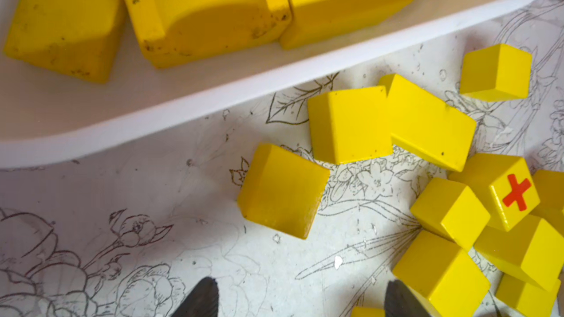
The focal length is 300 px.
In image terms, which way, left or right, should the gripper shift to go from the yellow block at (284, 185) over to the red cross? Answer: right
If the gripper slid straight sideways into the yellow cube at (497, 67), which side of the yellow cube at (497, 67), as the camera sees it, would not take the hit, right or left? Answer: right
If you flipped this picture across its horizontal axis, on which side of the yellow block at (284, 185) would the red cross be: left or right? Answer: right
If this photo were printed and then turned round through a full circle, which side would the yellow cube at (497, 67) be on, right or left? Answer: right
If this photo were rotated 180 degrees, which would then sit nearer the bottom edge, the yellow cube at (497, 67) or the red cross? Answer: the yellow cube
